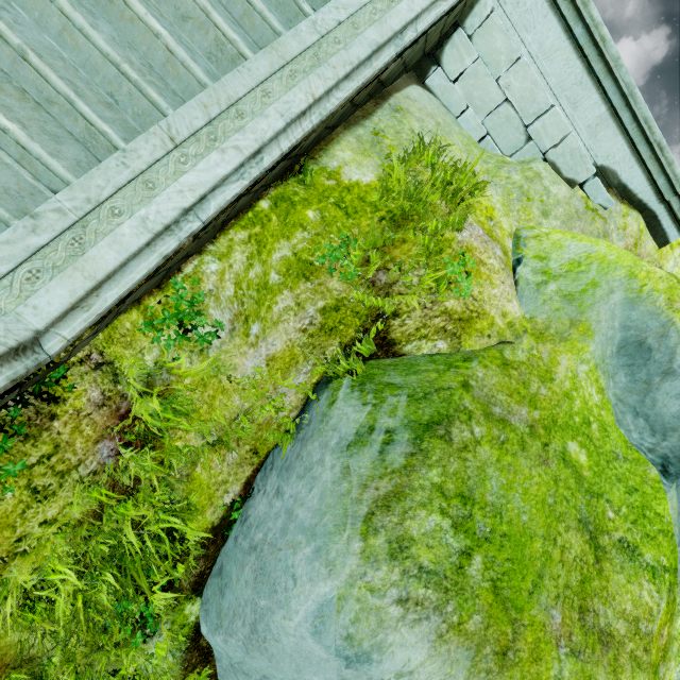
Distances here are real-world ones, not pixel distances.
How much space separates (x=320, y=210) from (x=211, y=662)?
457 centimetres

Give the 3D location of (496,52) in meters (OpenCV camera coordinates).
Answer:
(2.22, -4.07, 4.81)

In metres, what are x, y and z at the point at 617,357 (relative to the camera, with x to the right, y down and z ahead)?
(3.32, 0.21, 4.06)

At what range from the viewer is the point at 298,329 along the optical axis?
334 cm

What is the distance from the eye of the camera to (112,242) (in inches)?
80.8

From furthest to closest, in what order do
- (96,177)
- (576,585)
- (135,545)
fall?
(576,585)
(135,545)
(96,177)

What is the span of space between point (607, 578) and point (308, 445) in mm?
2791

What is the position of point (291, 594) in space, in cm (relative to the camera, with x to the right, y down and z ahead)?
(-35, 185, 247)

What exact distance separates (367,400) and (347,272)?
1236mm

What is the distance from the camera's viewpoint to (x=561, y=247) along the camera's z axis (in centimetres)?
434

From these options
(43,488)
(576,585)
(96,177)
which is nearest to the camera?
(96,177)

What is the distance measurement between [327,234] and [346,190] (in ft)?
1.88

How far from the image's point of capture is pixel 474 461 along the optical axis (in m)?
2.82

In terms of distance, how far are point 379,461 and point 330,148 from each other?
3.15 meters

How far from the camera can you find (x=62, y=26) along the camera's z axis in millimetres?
2229

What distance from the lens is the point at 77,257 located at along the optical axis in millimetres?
2006

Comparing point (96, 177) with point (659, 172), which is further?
point (659, 172)

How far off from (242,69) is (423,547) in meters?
3.68

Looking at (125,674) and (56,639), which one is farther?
(125,674)

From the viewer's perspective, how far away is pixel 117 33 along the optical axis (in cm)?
238

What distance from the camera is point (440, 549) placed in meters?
2.43

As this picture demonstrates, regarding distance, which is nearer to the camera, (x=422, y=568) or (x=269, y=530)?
(x=422, y=568)

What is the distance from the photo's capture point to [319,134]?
10.6ft
